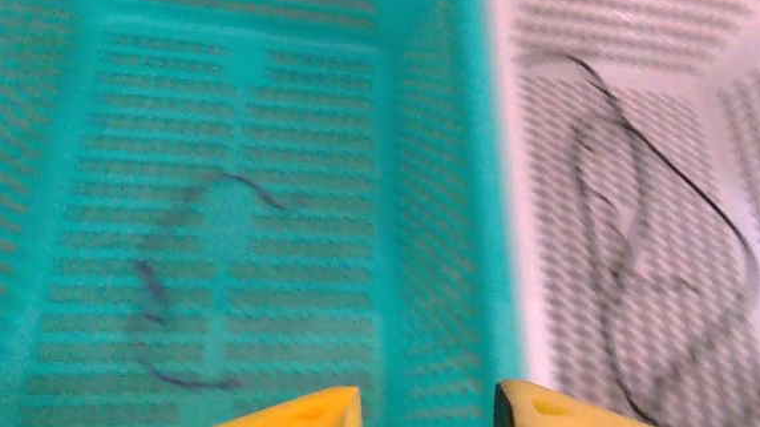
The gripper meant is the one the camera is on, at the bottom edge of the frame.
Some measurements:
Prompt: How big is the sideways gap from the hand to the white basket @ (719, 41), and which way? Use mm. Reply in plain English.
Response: Close to 225mm right.

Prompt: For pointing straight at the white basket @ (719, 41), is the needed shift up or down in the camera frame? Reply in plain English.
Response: Up from the camera's view.

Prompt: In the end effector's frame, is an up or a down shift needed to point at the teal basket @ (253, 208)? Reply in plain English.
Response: It's down in the gripper's frame.

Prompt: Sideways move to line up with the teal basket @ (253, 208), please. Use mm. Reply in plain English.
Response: That's 103mm left.

